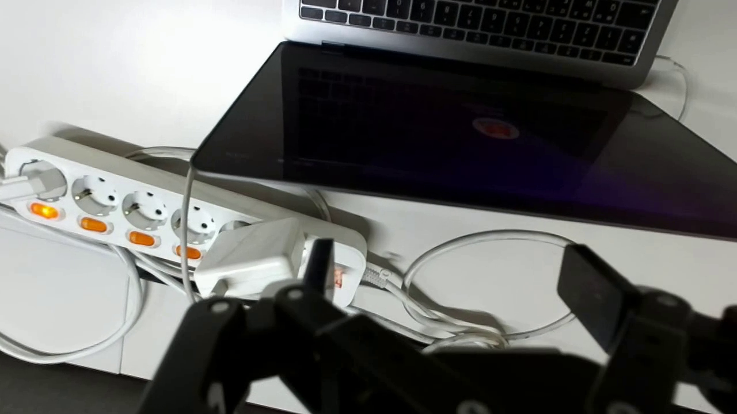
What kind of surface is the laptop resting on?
A white tabletop.
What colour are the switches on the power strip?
The switches on the power strip are orange.
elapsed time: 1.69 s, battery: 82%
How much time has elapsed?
1.69 seconds have elapsed.
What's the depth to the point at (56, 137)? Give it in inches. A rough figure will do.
~15 inches
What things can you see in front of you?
A laptop, a power strip, cables and a white power adapter.
